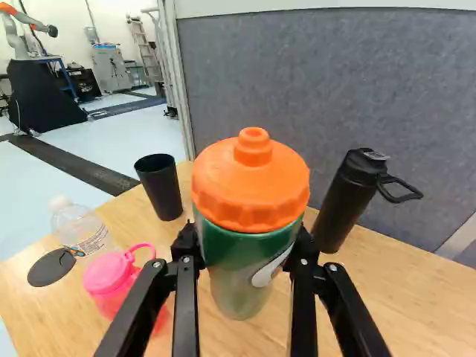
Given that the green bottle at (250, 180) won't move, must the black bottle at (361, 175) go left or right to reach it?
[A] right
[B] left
B
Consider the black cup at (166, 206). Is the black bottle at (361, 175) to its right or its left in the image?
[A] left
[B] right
B
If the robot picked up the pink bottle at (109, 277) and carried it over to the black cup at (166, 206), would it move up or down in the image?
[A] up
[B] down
A
